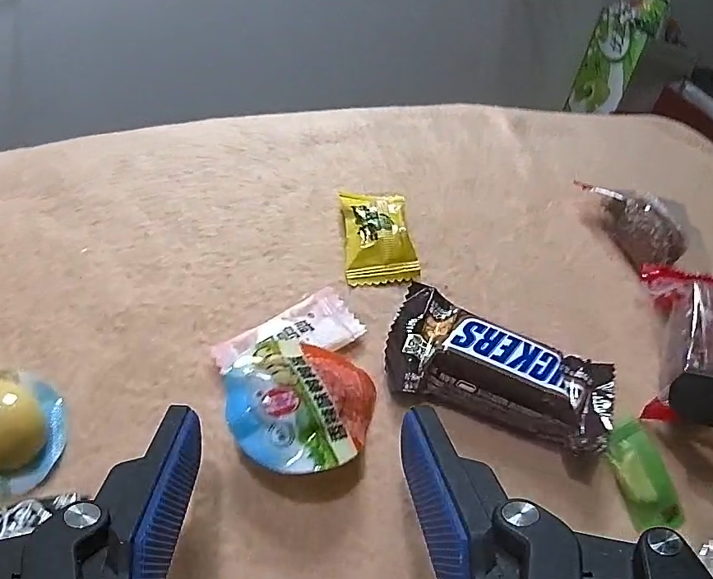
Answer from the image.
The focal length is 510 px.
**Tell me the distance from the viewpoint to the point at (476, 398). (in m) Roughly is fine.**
0.15 m from the camera.

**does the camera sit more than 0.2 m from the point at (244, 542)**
No

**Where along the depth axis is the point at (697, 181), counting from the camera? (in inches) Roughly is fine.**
That's 12 in.

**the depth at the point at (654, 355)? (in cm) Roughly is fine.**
It's roughly 19 cm from the lens.

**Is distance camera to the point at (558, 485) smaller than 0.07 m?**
No

